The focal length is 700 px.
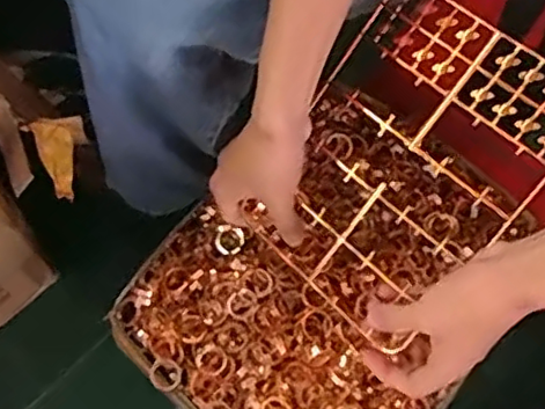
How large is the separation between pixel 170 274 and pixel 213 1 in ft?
0.890

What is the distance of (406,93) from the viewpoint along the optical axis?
80.1 centimetres

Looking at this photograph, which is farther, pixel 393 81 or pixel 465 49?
pixel 393 81

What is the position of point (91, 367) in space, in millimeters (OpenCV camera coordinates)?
(-225, 201, 861)

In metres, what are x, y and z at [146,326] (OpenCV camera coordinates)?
(-0.117, 0.111, 0.639)

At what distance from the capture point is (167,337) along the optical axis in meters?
0.635

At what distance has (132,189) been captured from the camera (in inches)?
30.27

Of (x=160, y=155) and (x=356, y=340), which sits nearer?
(x=356, y=340)

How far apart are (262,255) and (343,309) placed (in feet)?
0.279

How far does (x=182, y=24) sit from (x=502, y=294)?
11.19 inches

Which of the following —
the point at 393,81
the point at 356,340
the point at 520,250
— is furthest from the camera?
the point at 393,81

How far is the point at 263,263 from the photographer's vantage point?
63.3 cm

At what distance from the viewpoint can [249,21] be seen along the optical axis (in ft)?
1.685

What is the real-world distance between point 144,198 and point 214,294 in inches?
8.02

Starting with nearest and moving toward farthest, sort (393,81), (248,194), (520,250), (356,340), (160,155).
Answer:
1. (520,250)
2. (248,194)
3. (356,340)
4. (160,155)
5. (393,81)

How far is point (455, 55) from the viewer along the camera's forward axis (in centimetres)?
49.3

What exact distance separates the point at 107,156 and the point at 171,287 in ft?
0.520

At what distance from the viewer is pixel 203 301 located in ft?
2.098

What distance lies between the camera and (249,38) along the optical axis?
52.6cm

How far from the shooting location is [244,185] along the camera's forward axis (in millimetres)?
533

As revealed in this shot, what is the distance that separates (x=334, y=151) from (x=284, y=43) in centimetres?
27.6

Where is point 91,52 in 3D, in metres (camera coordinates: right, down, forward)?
(-0.147, -0.123, 0.546)
